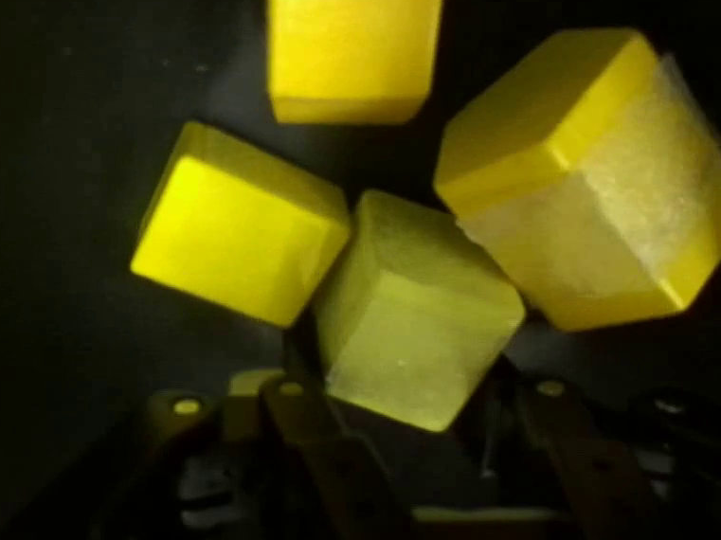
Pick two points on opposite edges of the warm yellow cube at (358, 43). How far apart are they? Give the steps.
Actual size ~ 2.7 cm
Opposite edges: (267, 43), (437, 43)
Size in pixels = 437 - 267 = 170 px
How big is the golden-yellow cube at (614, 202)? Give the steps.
Actual size ~ 5.2 cm
Opposite edges: (506, 73), (695, 298)
Size in pixels = sqrt((695 - 506)**2 + (298 - 73)**2) = 294 px
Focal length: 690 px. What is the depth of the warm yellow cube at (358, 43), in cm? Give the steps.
Depth = focal length * actual size / size in pixels = 690 * 2.7 / 170 = 11.0 cm
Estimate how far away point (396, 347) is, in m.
0.129
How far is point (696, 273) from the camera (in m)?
0.110
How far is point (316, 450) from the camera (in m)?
0.100
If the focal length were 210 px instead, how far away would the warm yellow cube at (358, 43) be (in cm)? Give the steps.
Depth = focal length * actual size / size in pixels = 210 * 2.7 / 170 = 3.3 cm
